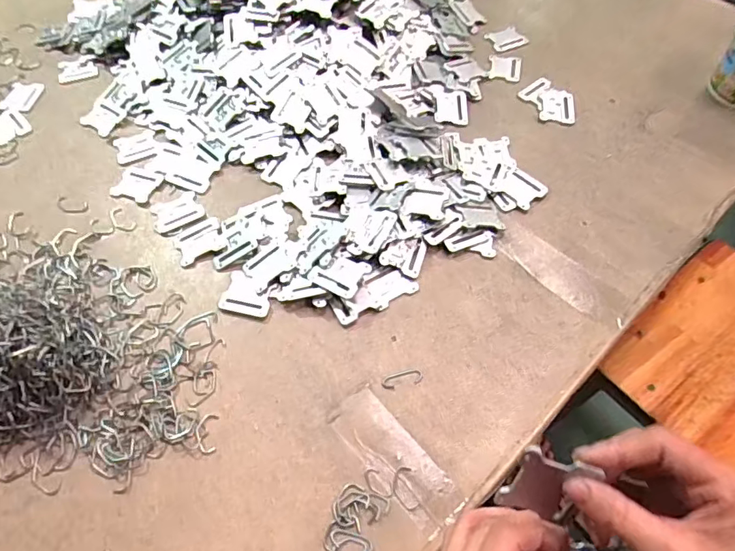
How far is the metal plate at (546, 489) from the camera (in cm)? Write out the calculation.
Endpoints: (523, 453), (603, 481)
True size ≈ 4.6 cm
Size in the image = √((603 − 523)² + (481 − 453)²) = 85 px
Focal length ≈ 500 px
Distance from the camera = focal length × true size ÷ size in the image = 500 × 4.6 ÷ 85 = 27.1 cm
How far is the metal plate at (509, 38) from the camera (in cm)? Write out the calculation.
Endpoints: (483, 36), (529, 42)
True size ≈ 6.5 cm
Size in the image = √((529 − 483)² + (42 − 36)²) = 46 px
Distance from the camera = focal length × true size ÷ size in the image = 500 × 6.5 ÷ 46 = 70.7 cm
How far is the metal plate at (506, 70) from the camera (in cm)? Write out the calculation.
Endpoints: (488, 72), (521, 72)
True size ≈ 4.5 cm
Size in the image = 521 − 488 = 33 px
Distance from the camera = focal length × true size ÷ size in the image = 500 × 4.5 ÷ 33 = 68.2 cm
